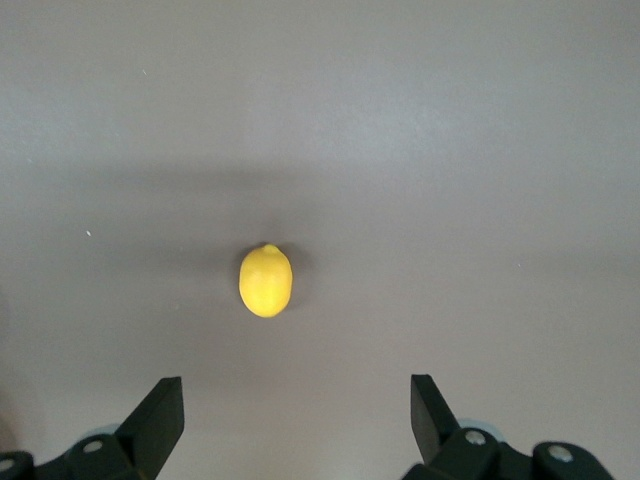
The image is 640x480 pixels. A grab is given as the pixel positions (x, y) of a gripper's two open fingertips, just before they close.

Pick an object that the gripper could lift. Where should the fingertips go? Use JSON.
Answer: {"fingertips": [[234, 280], [300, 279]]}

